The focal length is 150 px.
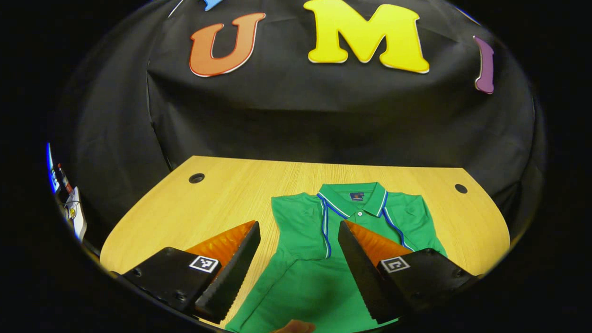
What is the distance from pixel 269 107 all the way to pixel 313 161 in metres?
0.221

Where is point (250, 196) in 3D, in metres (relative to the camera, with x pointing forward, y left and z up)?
(0.336, 0.107, -0.078)

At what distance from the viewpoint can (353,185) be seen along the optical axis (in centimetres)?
35.3

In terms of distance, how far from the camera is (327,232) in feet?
0.770

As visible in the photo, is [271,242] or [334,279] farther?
[271,242]

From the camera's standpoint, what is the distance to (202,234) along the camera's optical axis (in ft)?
0.746

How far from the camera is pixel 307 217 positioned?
0.888 feet

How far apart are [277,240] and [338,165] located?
308 millimetres

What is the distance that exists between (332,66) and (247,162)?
41.3cm

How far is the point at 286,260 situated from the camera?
186 millimetres

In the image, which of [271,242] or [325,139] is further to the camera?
[325,139]

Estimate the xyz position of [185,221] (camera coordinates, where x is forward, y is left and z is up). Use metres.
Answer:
(0.250, 0.246, -0.136)

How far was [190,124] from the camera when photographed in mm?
439

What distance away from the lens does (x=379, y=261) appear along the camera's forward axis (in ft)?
0.211

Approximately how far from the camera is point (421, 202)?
0.868ft

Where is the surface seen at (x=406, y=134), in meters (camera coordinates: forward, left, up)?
(0.358, -0.329, 0.112)

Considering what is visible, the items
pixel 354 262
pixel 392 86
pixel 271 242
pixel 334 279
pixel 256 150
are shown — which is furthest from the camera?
pixel 256 150

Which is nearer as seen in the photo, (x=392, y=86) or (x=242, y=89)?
(x=392, y=86)

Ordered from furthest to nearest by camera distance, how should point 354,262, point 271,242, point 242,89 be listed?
point 242,89 > point 271,242 > point 354,262

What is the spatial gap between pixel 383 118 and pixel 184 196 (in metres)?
0.582

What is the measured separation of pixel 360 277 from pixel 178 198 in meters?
0.436

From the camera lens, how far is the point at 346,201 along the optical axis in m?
0.302

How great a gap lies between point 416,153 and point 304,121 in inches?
15.15
